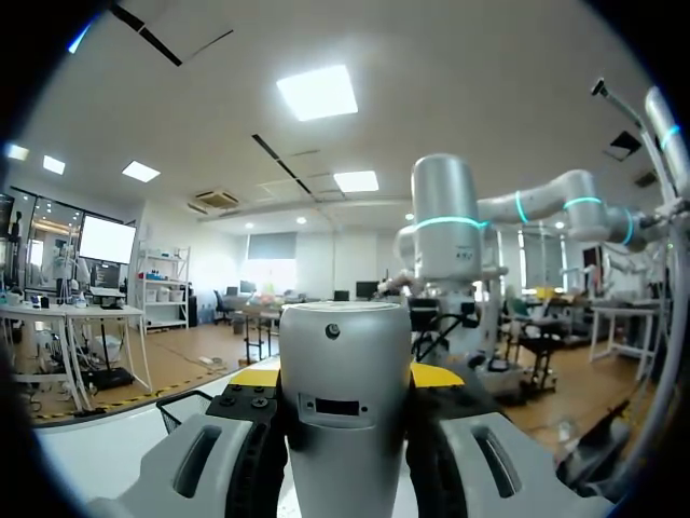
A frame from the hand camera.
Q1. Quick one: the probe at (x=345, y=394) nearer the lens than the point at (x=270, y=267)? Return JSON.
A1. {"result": true}

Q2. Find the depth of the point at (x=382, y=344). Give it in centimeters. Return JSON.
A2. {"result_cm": 7.4}

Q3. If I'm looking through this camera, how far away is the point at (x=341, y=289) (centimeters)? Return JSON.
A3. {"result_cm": 521.3}

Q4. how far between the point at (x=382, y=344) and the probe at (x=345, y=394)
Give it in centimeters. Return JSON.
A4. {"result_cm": 2.1}

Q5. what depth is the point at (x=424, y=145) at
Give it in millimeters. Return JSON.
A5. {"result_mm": 2301}

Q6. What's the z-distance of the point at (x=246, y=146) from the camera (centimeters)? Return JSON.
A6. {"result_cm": 225.6}

